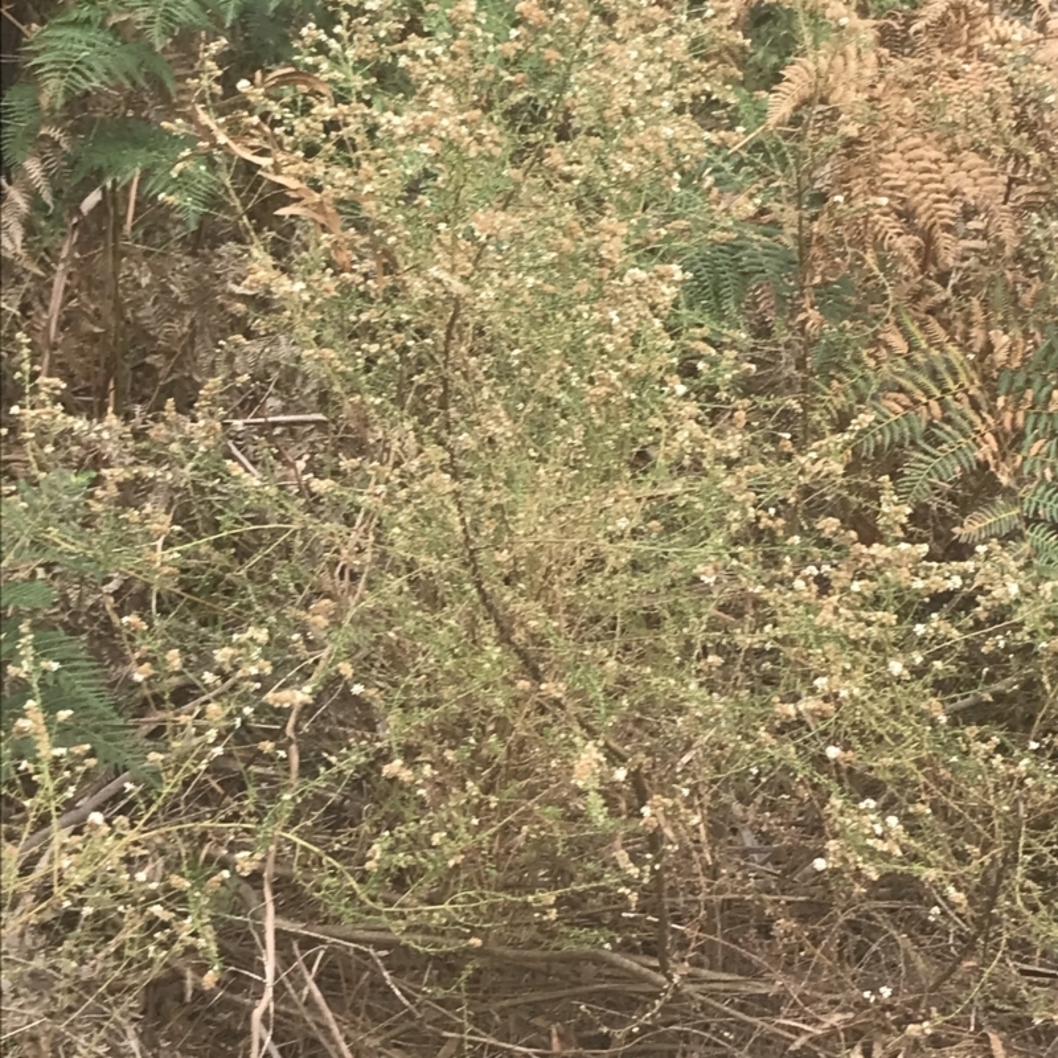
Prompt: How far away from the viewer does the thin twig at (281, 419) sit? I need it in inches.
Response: about 114.7 inches

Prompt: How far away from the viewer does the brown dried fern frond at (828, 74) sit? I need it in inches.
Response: about 107.7 inches

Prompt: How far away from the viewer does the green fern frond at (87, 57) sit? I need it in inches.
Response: about 108.9 inches

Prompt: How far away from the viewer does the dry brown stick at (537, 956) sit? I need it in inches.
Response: about 100.3 inches

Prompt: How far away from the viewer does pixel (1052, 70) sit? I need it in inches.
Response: about 107.2 inches

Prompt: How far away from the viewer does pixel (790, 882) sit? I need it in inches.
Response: about 107.9 inches

